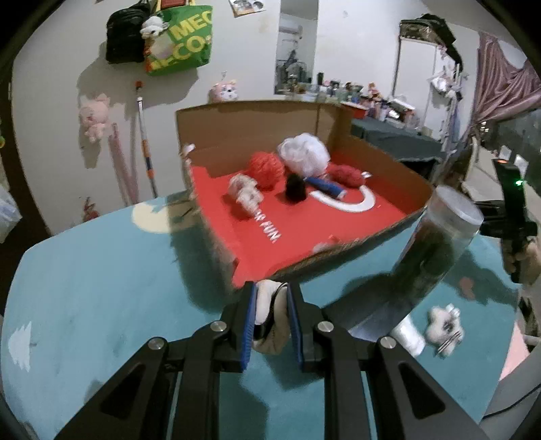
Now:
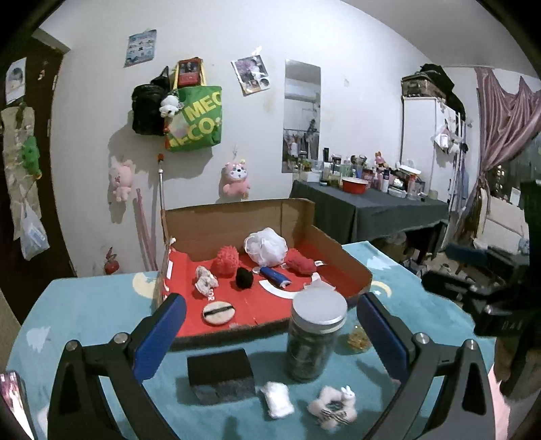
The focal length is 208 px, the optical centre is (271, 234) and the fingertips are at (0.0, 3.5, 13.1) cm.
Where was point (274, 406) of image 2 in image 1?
[409, 342]
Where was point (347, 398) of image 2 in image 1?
[455, 316]
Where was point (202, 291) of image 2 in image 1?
[249, 208]
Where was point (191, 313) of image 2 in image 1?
[245, 239]
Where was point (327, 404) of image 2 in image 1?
[442, 327]
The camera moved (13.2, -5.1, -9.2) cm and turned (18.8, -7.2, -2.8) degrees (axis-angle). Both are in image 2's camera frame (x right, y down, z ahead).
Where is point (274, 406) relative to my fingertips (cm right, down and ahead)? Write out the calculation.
In image 1: (409, 342)
Lens distortion: too large to triangulate
Depth ~ 17.5 cm
Right of the camera ~ 0.4 cm
Down from the camera ~ 19.3 cm
Offset = (right, down, depth) - fingertips = (0.4, 19.3, 17.5) - (0.0, 3.5, 13.1) = (0.4, 15.8, 4.4) cm
Is that point where the fingertips would close? no
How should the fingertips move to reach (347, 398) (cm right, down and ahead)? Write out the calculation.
In image 1: (455, 316)
Lens distortion: too large to triangulate
Depth ~ 17.7 cm
Right of the camera ~ 9.1 cm
Down from the camera ~ 19.4 cm
Offset = (right, down, depth) - fingertips = (9.1, 19.4, 17.7) - (0.0, 3.5, 13.1) = (9.1, 15.9, 4.6) cm
Is that point where the fingertips would close? no
